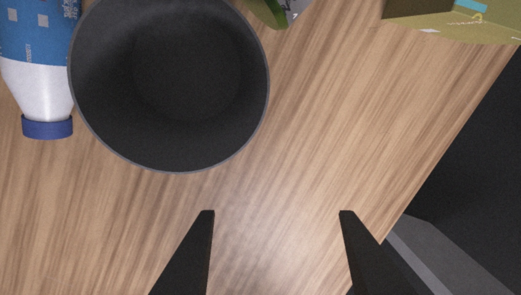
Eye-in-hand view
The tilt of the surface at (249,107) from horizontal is 87°.
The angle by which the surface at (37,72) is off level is 19°.
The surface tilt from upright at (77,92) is 1°.
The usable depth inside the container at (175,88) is 8.5 cm.
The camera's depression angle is 66°.
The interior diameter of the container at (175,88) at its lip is 10.0 cm.
